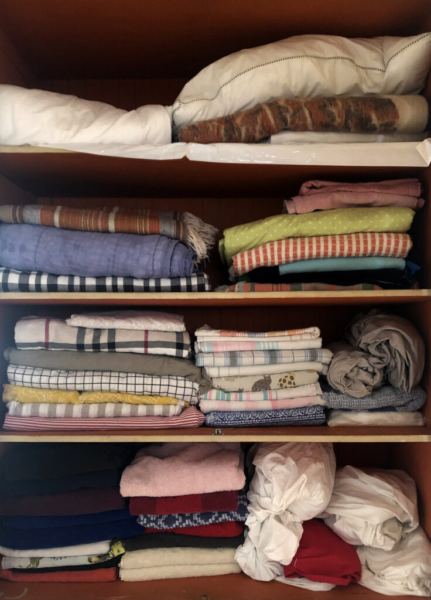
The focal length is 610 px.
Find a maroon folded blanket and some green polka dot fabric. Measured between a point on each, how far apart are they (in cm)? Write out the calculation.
Maroon folded blanket: at (184, 503), depth ≈ 125.1 cm
Green polka dot fabric: at (314, 226), depth ≈ 120.5 cm
Difference in the image plane ≈ 62.1 cm
Depth difference = 125.1 − 120.5 = 4.6 cm
Distance = √(difference in the image plane² + depth difference²) = √(62.1² + 4.6²) = 62.3 cm
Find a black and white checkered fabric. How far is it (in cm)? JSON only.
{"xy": [104, 382], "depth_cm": 123.1}
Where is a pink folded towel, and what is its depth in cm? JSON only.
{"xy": [355, 195], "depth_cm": 122.1}
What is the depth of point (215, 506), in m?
1.247
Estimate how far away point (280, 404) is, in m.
1.258
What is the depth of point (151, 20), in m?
1.224
